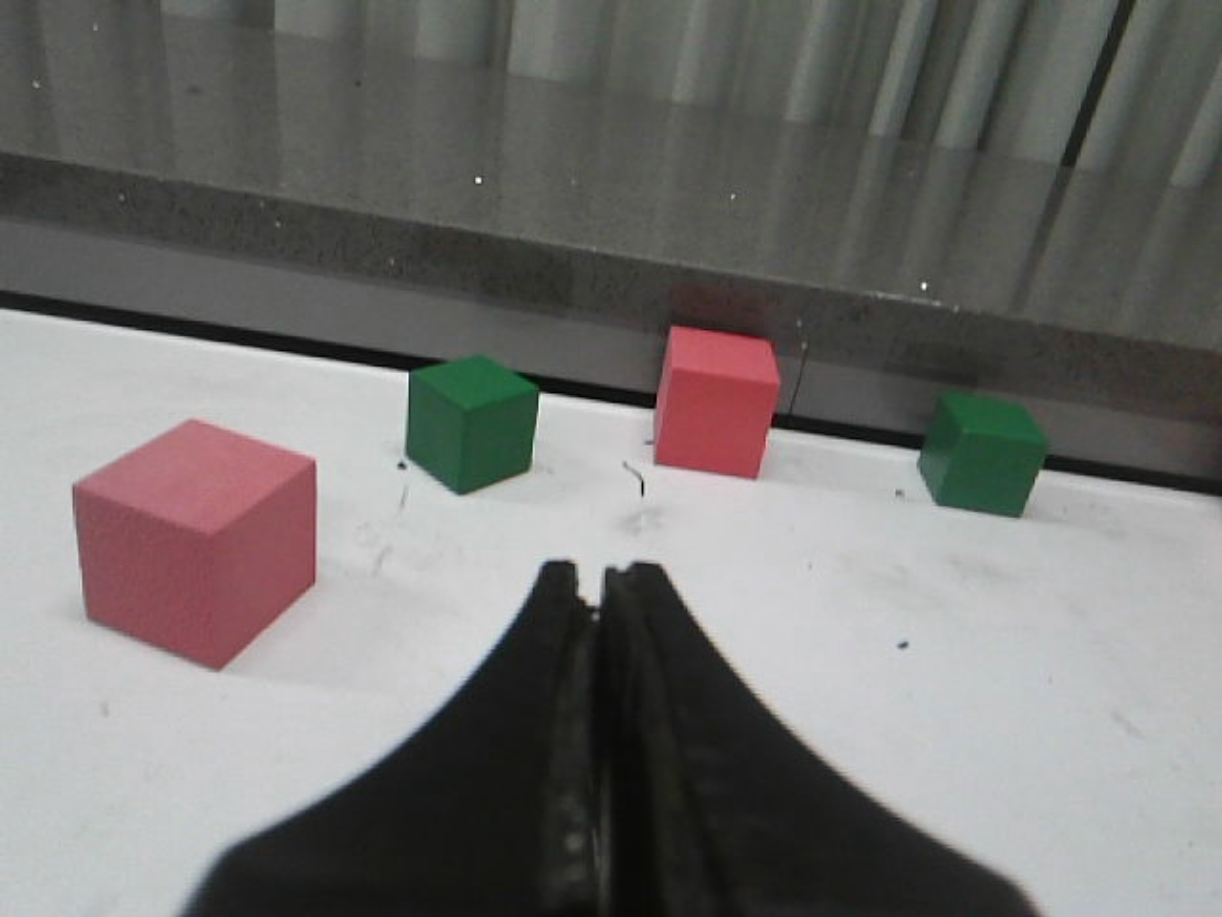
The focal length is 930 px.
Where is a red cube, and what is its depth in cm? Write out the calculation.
Location: (193, 524)
Opposite edges: (72, 500), (313, 580)
Apparent size = √((313 − 72)² + (580 − 500)²) = 254 px
Physical size ≈ 9.3 cm
Depth = focal length × physical size / apparent size = 930 × 9.3 / 254 = 34.1 cm
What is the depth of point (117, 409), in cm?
48.7
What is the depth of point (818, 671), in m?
0.387
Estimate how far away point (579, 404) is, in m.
0.573
